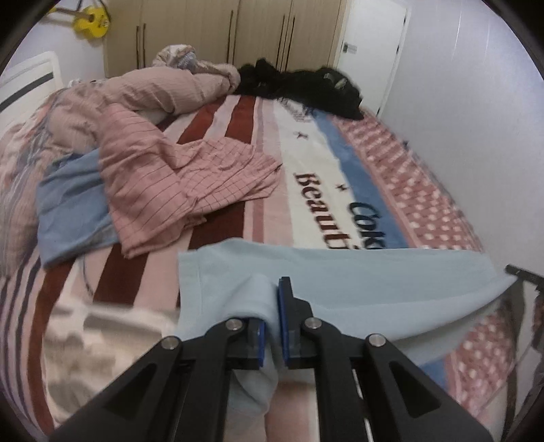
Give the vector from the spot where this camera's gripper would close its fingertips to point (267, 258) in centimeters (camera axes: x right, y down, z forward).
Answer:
(-0.4, 0.3, 13.9)

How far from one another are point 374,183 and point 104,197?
54.2 centimetres

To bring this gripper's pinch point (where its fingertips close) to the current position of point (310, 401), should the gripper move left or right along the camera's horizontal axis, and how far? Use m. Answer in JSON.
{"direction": "right", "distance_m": 0.043}

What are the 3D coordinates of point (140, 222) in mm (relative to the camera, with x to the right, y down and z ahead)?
(-176, -9, 244)

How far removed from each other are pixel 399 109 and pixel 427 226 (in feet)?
7.929

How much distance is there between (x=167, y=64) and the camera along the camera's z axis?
633 millimetres

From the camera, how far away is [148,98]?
0.438 m

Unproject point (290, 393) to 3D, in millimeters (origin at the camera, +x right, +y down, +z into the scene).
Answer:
(21, 172, 167)

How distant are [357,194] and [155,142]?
1.236ft

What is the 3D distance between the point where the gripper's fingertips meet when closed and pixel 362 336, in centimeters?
13.4

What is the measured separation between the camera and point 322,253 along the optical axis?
28.8 cm

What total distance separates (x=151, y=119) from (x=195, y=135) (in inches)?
7.57

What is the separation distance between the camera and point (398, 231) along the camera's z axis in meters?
0.341

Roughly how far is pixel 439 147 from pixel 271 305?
223.5 cm

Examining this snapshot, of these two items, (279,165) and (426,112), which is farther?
(426,112)

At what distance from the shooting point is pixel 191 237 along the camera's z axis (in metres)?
0.285

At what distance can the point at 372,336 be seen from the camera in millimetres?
65

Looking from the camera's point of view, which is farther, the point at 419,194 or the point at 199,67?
the point at 199,67

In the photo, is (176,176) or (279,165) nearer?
(176,176)

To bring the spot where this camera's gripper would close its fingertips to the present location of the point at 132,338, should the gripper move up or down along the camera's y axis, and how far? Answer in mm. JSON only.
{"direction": "down", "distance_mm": 74}

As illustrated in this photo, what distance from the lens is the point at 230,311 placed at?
89 millimetres

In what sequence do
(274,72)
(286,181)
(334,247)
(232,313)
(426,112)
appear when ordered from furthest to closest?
(426,112) → (274,72) → (286,181) → (334,247) → (232,313)

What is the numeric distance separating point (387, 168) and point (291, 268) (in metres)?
0.430

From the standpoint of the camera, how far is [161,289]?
0.747ft

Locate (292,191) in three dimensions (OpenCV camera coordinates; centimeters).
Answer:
(4.1, -7.0, 38.0)

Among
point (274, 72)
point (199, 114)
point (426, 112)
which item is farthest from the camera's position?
point (426, 112)

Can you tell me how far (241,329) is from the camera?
2.99 inches
